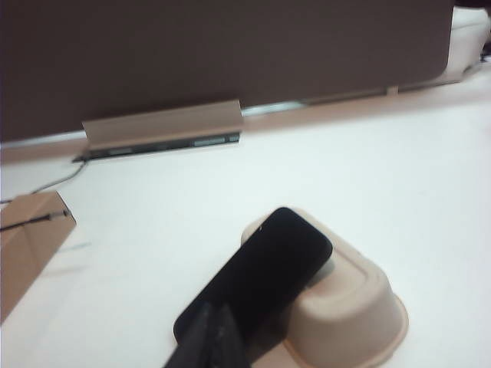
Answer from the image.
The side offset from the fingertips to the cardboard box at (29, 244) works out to 28 centimeters left.
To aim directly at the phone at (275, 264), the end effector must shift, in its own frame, down.
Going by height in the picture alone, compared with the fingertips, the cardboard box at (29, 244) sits higher.
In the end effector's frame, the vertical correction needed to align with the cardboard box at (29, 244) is 22 centimeters down.
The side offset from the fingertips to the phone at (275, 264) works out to 3 centimeters right.
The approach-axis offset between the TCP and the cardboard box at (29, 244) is 27 centimeters.
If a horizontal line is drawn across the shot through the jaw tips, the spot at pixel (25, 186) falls above it.
